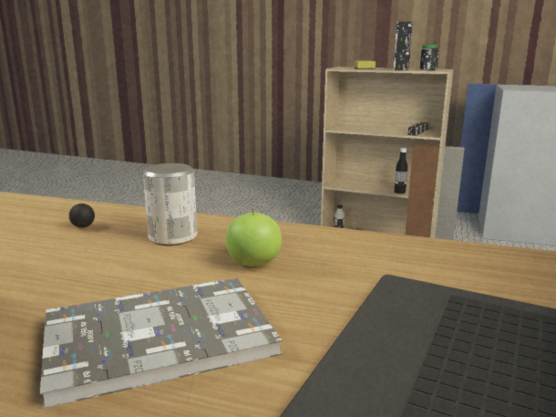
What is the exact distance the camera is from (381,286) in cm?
61.2

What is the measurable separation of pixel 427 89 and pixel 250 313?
2352 millimetres

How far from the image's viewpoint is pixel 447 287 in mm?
608

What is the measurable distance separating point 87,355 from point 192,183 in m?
0.337

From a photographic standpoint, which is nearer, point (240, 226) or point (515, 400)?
point (515, 400)

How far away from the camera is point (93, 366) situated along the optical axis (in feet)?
1.487

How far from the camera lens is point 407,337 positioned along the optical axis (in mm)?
507

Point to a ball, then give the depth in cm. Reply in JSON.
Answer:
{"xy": [81, 215], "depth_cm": 80.8}

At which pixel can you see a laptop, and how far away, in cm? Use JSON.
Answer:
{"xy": [438, 365], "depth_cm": 46.1}

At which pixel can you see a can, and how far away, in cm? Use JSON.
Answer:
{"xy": [170, 203], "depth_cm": 73.5}

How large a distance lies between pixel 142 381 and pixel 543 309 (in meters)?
0.426

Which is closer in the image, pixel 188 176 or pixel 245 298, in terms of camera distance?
pixel 245 298

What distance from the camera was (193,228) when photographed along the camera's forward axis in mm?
772

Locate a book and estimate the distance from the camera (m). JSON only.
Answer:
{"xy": [150, 339], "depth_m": 0.493}

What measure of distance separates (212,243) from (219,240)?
1.4 centimetres

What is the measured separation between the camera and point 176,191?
0.732 m

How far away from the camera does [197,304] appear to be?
0.560 meters

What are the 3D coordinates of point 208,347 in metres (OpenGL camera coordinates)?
(-0.066, -0.131, -0.482)

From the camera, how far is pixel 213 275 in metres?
0.666

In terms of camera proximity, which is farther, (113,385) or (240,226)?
(240,226)

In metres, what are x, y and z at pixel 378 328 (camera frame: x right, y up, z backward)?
(0.103, -0.123, -0.521)
